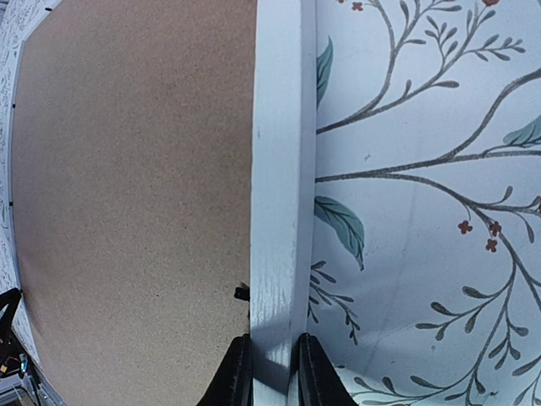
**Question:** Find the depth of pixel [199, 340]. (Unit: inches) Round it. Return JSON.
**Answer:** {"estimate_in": 4}

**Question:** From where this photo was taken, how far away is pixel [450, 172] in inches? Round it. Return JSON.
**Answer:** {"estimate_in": 3}

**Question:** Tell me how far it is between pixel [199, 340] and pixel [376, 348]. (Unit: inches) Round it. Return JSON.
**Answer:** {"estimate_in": 3}

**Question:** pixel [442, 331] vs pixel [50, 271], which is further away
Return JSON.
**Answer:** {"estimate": "pixel [50, 271]"}

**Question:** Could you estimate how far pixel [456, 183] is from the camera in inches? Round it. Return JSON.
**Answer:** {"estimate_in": 3}

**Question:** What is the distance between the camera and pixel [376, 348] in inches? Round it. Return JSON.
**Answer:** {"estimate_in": 3}

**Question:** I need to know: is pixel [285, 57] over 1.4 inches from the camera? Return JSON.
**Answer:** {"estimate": true}

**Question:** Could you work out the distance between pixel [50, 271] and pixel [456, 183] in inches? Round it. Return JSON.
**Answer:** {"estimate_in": 10}

